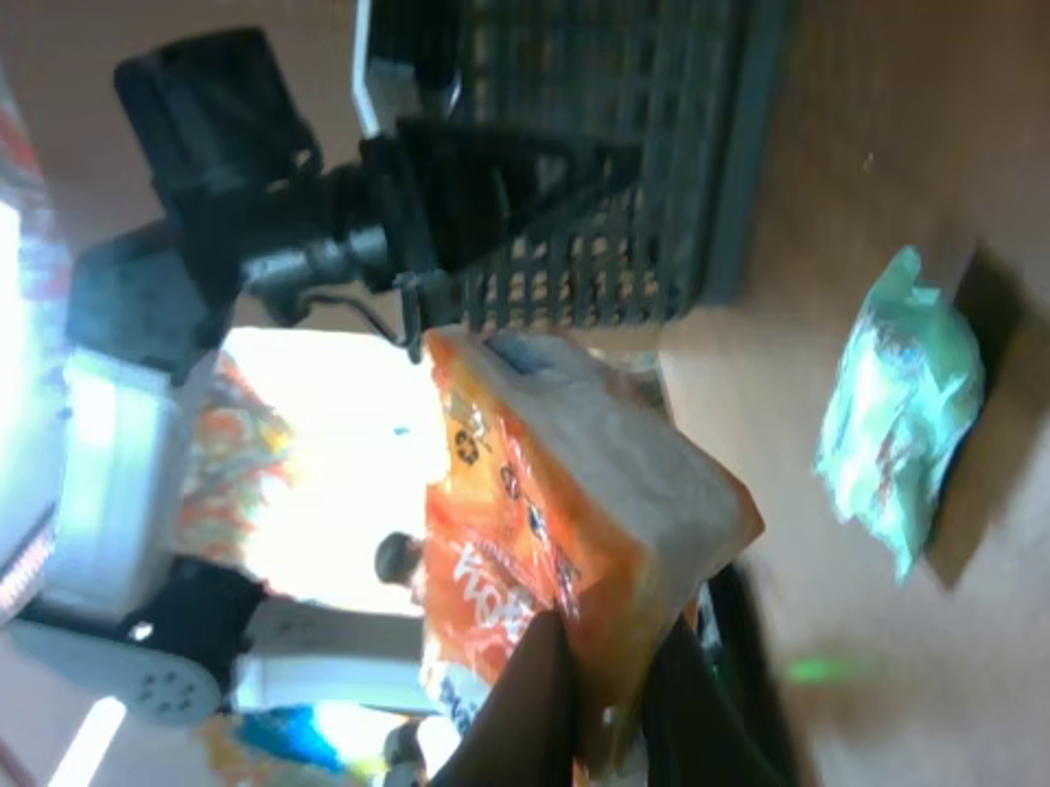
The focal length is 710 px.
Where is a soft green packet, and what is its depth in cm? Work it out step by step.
Location: (906, 401)
Edges: (836, 387), (960, 436)
Size in pixels = √((960 - 836)² + (436 - 387)²) = 133 px
Real size ≈ 5.6 cm
Distance from the camera = focal length · real size / size in pixels = 710 · 5.6 / 133 = 29.9 cm
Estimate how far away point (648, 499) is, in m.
0.094
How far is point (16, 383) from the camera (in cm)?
250.2
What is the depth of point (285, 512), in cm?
307.1
